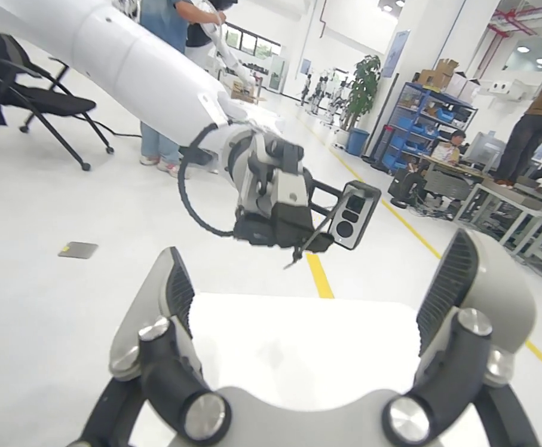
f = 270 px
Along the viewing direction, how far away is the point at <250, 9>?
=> About 6.28 meters
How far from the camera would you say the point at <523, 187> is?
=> About 3.00 meters
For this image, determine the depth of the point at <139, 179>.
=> About 2.28 meters
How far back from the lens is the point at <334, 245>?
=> About 2.14 meters
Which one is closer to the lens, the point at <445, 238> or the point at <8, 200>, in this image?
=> The point at <8, 200>
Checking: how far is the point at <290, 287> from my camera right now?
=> About 1.60 meters
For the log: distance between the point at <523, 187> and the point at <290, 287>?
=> About 3.53 meters
